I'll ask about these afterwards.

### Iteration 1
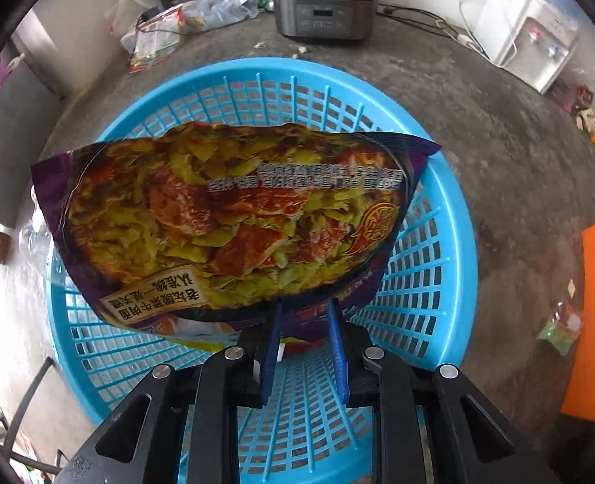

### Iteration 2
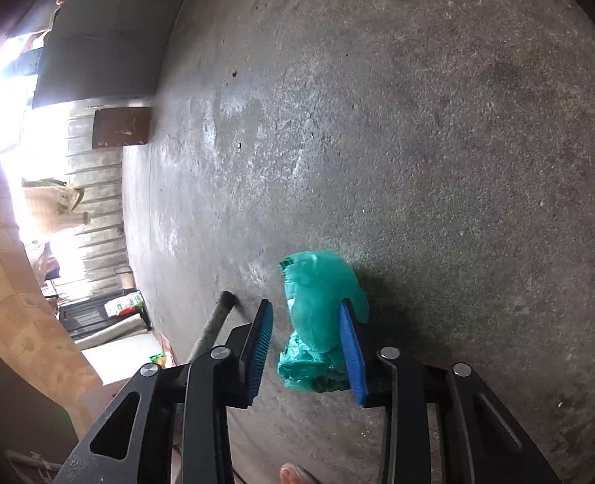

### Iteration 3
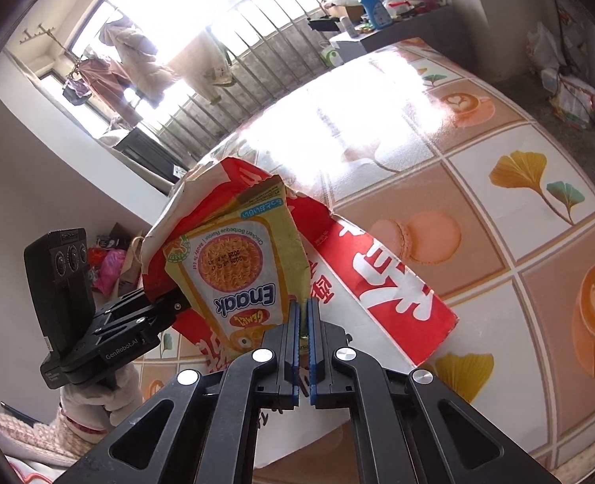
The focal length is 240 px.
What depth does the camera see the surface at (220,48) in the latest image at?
148.8 cm.
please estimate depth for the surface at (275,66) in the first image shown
13.1 cm.
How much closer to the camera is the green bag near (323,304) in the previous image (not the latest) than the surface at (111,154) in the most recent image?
92.5 cm.
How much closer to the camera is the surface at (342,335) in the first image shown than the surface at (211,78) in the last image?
158.6 cm.
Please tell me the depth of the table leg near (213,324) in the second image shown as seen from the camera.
23.8 cm.
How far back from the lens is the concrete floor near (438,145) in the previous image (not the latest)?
8.6 cm.
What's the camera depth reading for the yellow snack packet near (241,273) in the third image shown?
12.7 cm.
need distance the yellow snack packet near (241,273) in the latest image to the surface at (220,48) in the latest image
223.0 cm.
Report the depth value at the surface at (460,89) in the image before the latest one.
7.2 cm.
